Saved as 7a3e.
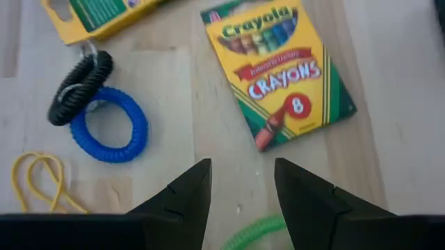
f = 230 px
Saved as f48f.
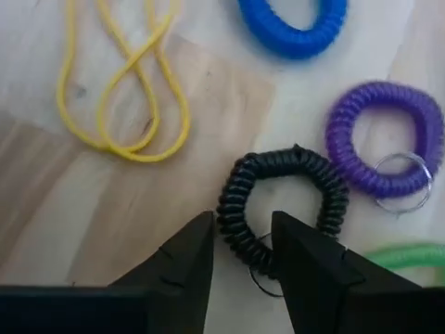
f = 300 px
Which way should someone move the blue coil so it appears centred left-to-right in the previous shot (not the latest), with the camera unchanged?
Right.
